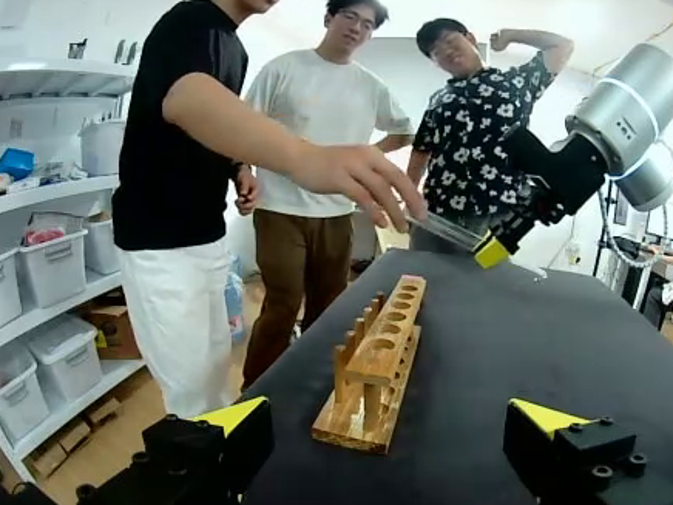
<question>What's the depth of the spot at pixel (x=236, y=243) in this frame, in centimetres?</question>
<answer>271.3 centimetres</answer>
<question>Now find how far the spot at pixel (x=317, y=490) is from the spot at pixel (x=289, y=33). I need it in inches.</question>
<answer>132.2 inches</answer>
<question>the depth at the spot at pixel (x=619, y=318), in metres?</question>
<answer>0.491 metres</answer>
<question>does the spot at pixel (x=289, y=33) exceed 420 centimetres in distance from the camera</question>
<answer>no</answer>
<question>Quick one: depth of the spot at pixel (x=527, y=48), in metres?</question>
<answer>2.129 metres</answer>
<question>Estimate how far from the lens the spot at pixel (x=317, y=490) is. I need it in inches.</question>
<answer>7.8 inches</answer>
